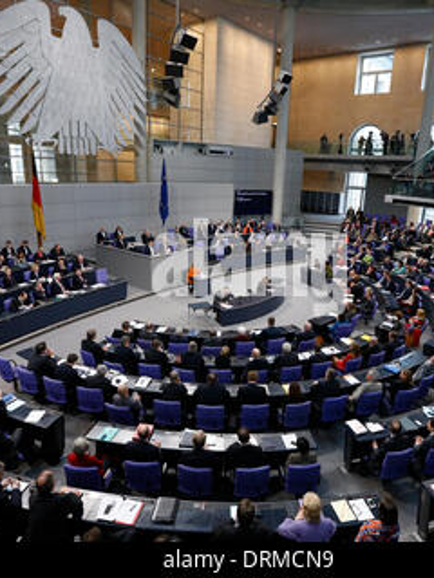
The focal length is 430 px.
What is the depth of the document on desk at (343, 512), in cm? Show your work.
Endpoints: (337, 500), (349, 522)
True span ≈ 26.4 cm
Span in pixels = √((349 - 337)² + (522 - 500)²) = 25 px
Distance from the camera = focal length · true span / span in pixels = 430 · 26.4 / 25 = 454.1 cm
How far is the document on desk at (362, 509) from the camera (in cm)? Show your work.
Endpoints: (356, 497), (364, 521)
True span ≈ 26.2 cm
Span in pixels = √((364 - 356)² + (521 - 497)²) = 25 px
Distance from the camera = focal length · true span / span in pixels = 430 · 26.2 / 25 = 450.6 cm
